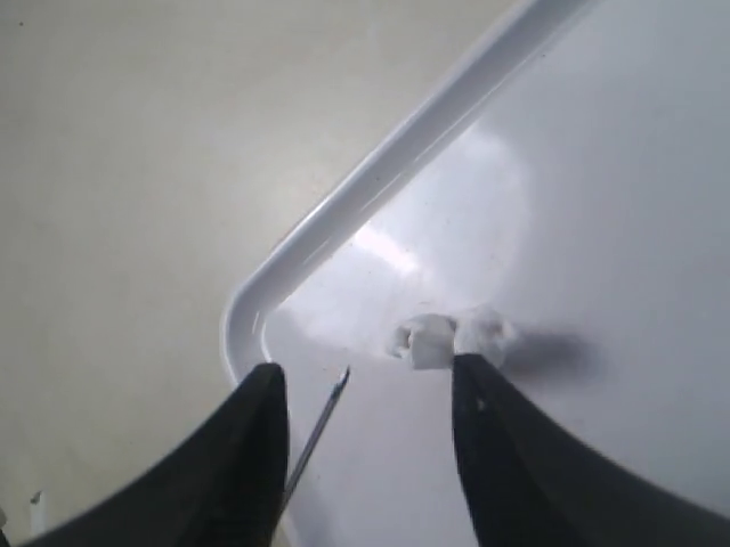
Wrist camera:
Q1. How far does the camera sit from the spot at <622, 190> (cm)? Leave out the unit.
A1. 17.5

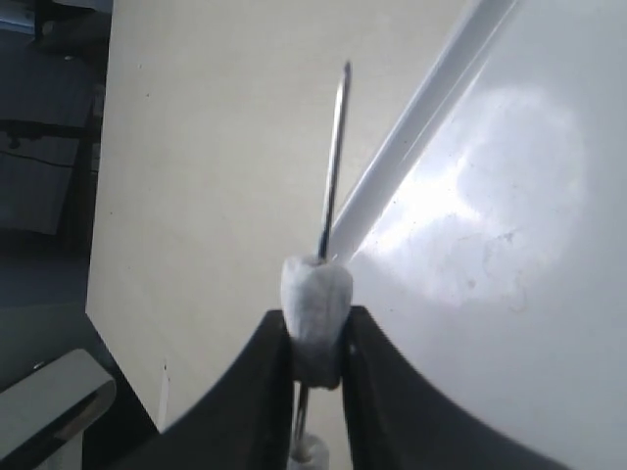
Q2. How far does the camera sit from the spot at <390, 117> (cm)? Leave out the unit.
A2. 25.1

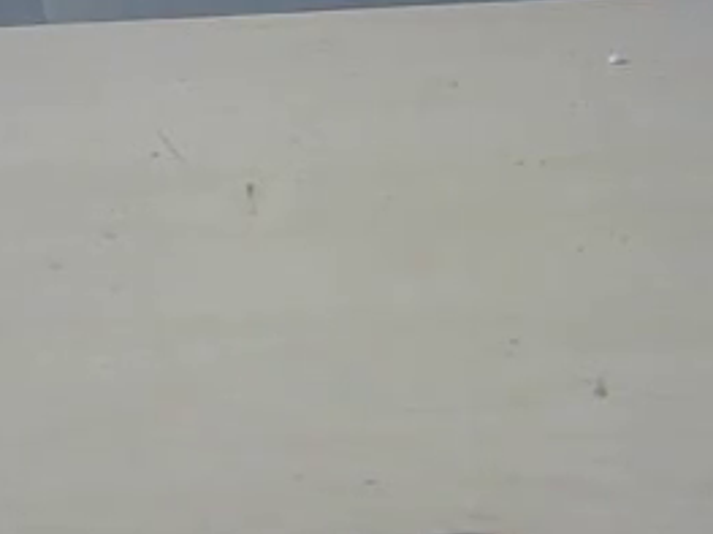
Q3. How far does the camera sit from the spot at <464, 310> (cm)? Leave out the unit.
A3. 44.8

